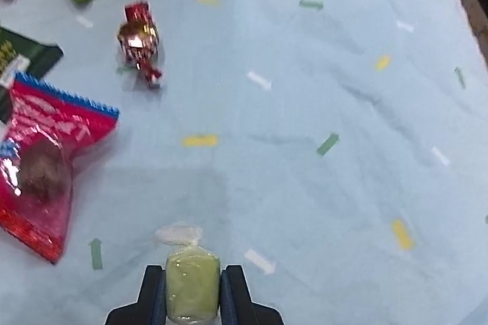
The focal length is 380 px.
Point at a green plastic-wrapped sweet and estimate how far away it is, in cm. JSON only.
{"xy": [192, 268], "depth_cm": 11.5}
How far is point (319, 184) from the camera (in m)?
0.170
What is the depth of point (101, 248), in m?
0.161
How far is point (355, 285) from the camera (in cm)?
15.3
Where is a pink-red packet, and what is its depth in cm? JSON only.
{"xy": [23, 194], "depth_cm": 15.0}
